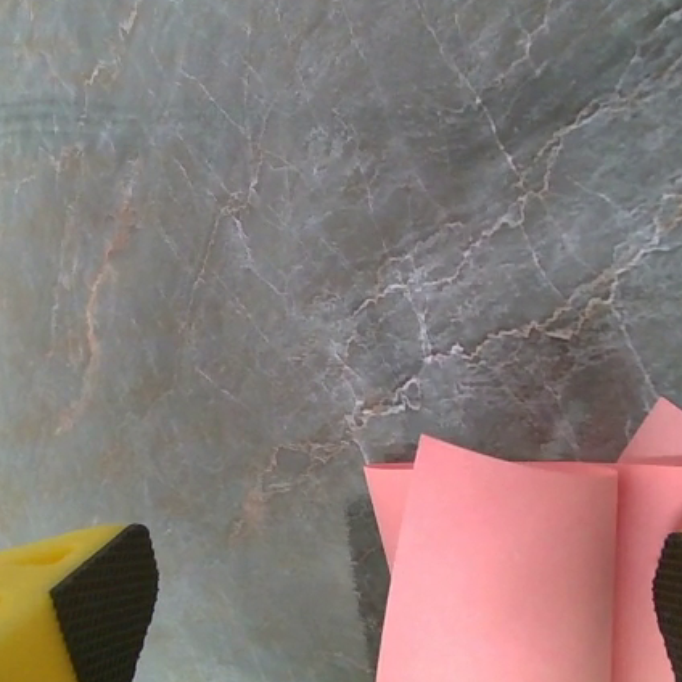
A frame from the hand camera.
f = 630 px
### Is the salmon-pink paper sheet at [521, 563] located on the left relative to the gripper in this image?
no

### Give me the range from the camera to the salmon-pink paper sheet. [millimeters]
103 mm

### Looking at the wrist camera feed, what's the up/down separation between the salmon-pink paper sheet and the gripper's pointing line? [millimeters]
down: 9 mm

